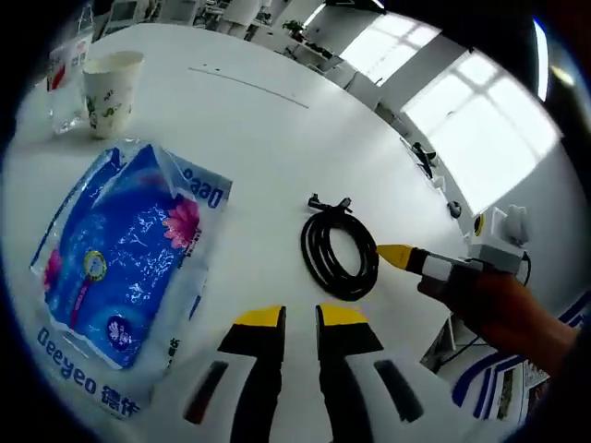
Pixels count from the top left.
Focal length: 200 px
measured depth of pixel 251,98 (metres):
0.29
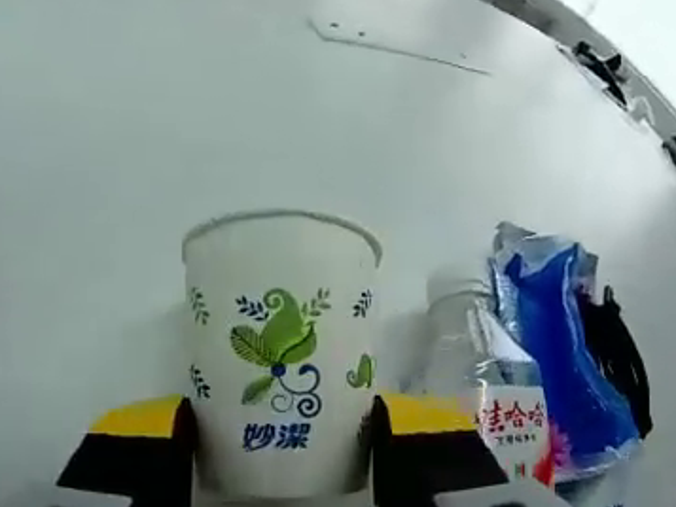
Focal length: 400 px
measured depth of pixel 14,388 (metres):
0.11
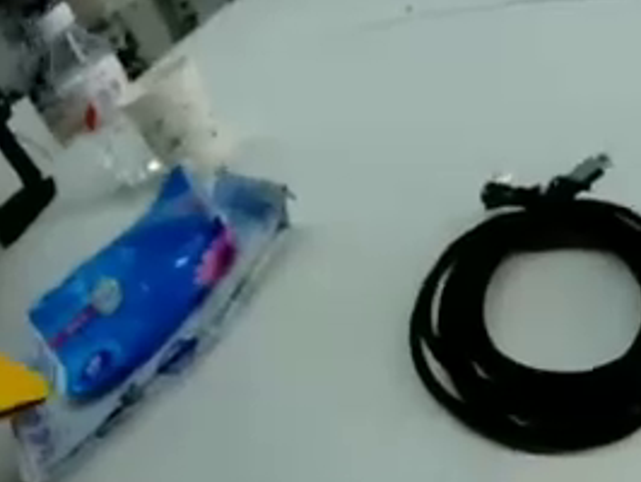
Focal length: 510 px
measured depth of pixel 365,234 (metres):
0.26
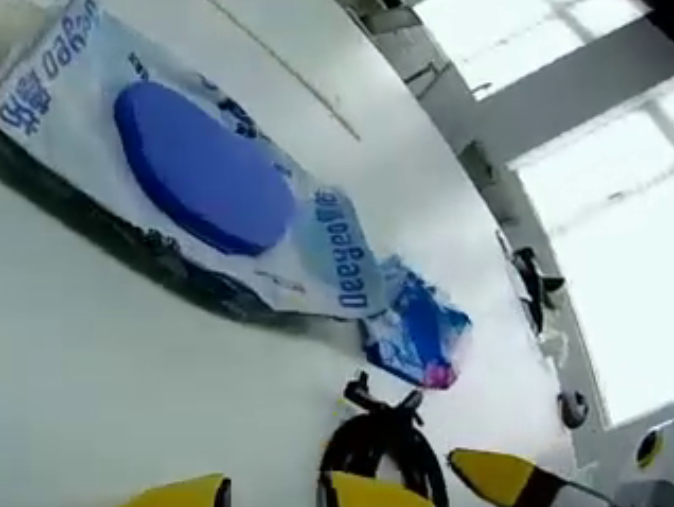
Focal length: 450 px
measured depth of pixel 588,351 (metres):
2.09
